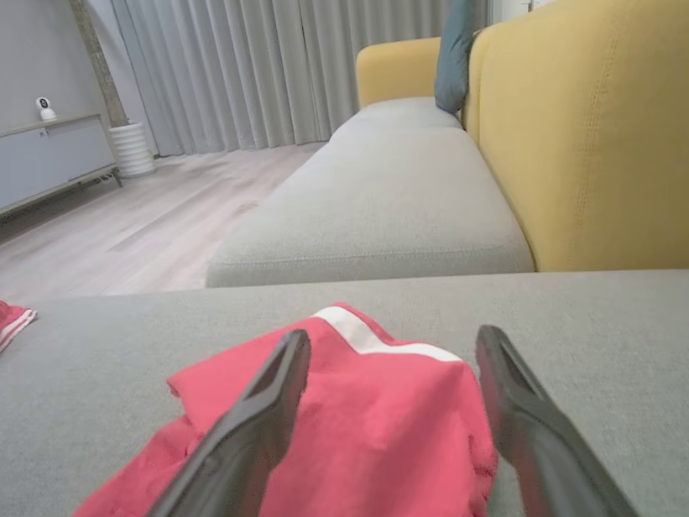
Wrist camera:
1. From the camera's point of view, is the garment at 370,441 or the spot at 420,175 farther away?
spot at 420,175
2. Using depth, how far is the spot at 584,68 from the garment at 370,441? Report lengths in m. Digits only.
0.527
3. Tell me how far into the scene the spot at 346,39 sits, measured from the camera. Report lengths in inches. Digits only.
139.9
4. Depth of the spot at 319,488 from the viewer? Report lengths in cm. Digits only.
17.5
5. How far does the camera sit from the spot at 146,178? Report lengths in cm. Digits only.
332.5
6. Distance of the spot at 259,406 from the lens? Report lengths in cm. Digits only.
7.9
